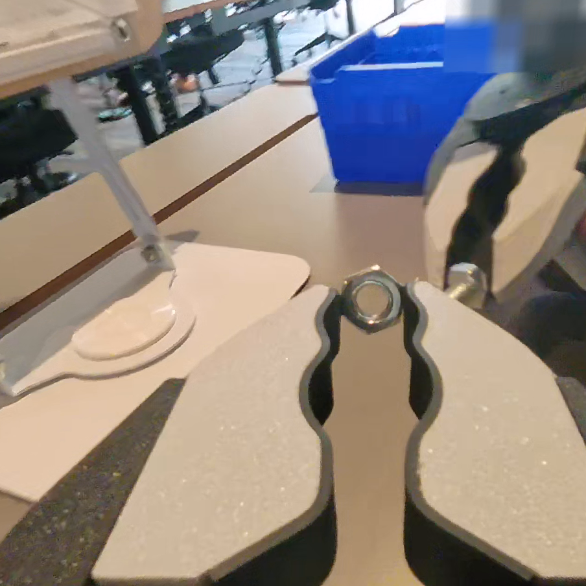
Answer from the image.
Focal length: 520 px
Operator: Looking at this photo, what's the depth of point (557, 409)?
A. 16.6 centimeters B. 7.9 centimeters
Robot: B.
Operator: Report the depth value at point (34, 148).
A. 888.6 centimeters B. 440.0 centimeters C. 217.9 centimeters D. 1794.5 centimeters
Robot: C.
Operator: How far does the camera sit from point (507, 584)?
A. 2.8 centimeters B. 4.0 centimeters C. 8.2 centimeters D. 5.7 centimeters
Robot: D.
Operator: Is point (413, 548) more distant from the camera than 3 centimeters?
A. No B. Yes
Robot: B.
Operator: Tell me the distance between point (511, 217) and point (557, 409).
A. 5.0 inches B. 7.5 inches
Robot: A.
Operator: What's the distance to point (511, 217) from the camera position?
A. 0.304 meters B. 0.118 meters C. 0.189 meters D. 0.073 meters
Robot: C.
